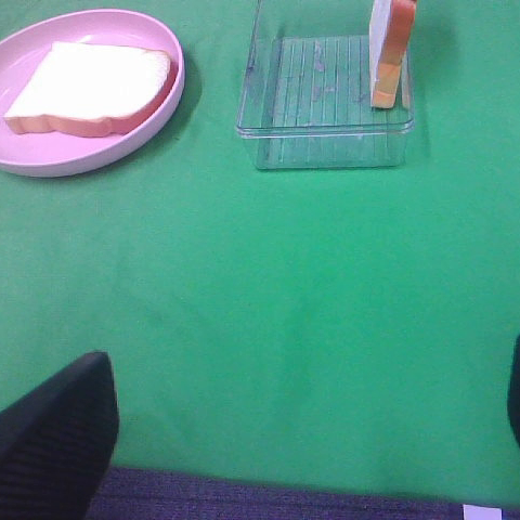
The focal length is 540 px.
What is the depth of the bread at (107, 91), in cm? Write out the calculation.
Physical size ≈ 12.3 cm
Opposite edges: (26, 86), (166, 95)
Size in pixels = √((166 - 26)² + (95 - 86)²) = 140 px
Distance = focal length · physical size / size in pixels = 540 · 12.3 / 140 = 47.4 cm
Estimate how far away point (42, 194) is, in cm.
44.0
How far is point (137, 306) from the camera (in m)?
0.373
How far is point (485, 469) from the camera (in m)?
0.295
